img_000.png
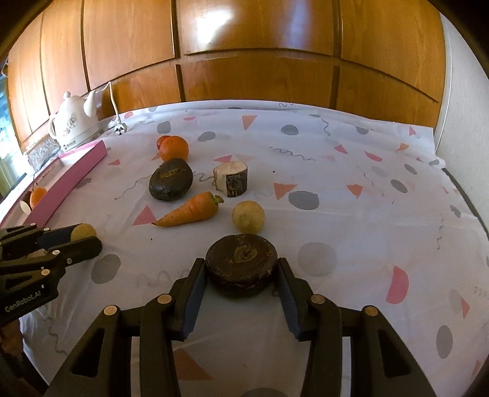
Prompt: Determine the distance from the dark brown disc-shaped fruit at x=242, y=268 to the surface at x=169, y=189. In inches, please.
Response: 4.2 inches

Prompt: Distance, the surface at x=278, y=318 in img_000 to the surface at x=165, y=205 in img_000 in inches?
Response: 5.5 inches

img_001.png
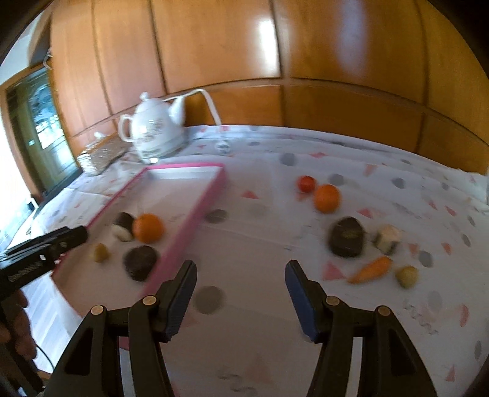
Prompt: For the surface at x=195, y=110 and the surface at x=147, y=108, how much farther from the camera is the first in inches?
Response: 4.8 inches

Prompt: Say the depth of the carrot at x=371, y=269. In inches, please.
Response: 6.0 inches

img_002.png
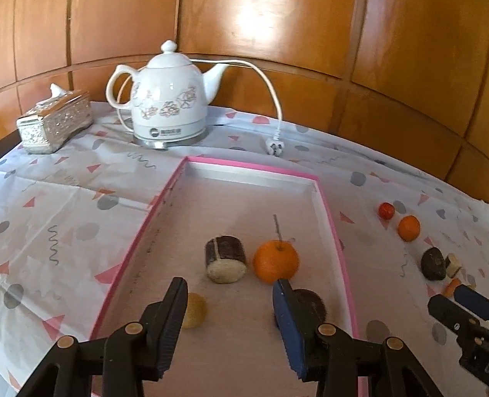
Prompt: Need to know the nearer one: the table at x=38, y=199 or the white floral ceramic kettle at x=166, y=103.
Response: the table

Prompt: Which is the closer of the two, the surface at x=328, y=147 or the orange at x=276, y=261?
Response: the orange at x=276, y=261

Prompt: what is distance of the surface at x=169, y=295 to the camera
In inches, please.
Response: 3.6 inches

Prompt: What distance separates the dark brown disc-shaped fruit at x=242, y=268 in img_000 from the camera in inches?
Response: 3.9 inches

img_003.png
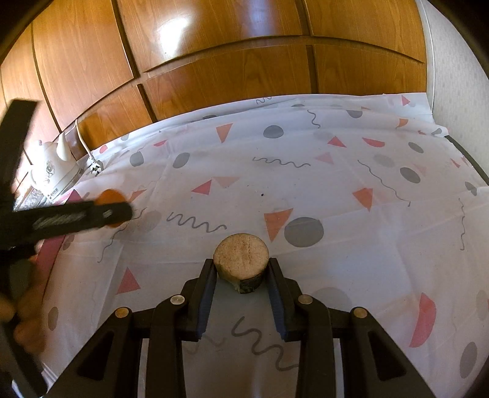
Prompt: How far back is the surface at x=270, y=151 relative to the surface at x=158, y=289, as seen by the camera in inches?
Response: 4.0 inches

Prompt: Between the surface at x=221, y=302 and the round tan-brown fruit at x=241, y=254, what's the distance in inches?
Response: 1.4 inches

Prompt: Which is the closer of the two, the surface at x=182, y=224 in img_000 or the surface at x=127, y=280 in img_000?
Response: the surface at x=127, y=280 in img_000

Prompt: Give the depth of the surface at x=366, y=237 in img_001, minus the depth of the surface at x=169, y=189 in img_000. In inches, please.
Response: 1.4 inches

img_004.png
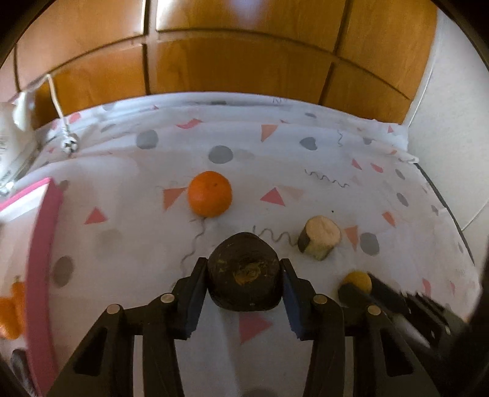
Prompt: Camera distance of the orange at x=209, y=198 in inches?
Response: 5.7 inches

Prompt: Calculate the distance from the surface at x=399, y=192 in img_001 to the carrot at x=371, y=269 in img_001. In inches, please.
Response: 8.1 inches

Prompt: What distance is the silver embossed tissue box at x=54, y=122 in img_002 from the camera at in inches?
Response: 14.1 inches

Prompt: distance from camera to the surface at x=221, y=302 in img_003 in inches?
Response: 4.3 inches

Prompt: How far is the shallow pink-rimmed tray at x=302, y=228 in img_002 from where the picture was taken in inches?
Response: 10.6 inches

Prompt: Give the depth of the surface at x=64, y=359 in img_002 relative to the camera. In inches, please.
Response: 1.8 inches

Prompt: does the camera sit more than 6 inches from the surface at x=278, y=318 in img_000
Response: no

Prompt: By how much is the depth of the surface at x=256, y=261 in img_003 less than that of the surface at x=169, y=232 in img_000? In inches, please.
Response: 1.6 inches

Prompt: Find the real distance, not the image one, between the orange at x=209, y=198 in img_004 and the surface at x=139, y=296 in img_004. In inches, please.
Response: 3.7 inches

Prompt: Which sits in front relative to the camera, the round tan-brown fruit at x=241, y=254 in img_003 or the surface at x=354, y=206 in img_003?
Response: the round tan-brown fruit at x=241, y=254 in img_003

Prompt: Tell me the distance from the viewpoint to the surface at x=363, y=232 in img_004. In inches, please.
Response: 7.0 inches

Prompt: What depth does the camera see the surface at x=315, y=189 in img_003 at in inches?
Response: 6.4 inches

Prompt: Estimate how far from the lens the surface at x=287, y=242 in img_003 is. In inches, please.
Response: 5.2 inches

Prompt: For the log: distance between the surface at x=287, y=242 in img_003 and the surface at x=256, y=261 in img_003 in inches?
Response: 1.5 inches

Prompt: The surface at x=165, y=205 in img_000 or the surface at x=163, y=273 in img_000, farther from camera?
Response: the surface at x=165, y=205 in img_000

